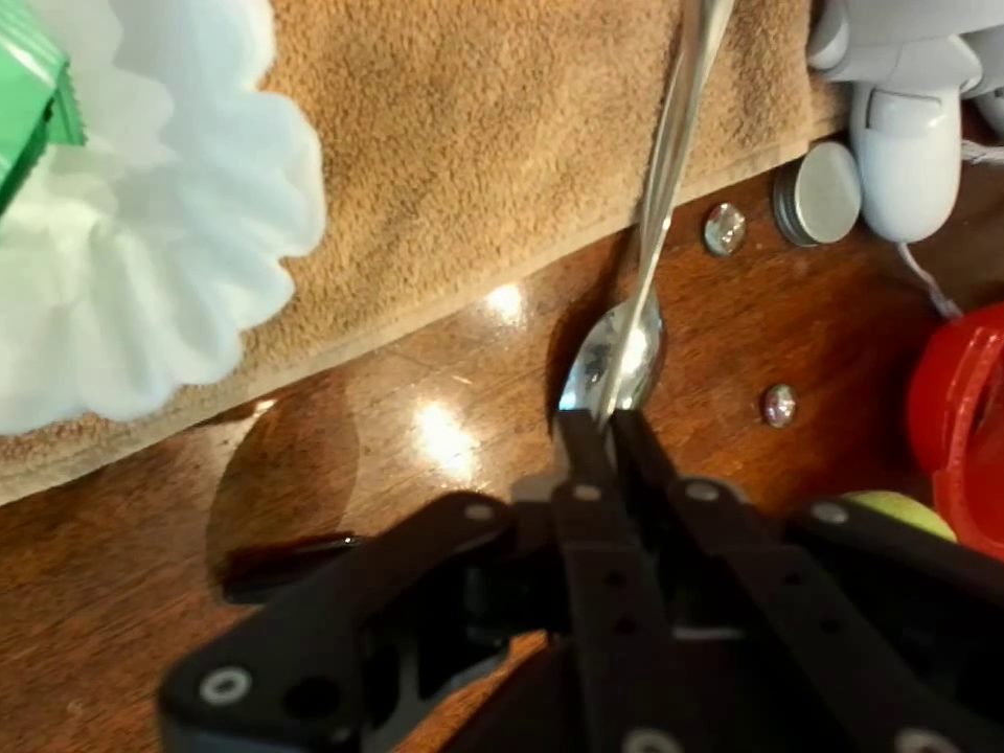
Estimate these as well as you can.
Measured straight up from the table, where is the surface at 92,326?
3.3 cm.
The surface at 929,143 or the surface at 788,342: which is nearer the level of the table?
The surface at 788,342.
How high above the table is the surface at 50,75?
3.3 cm.
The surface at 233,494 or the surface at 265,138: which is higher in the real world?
The surface at 265,138.
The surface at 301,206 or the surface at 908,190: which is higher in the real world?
The surface at 301,206.
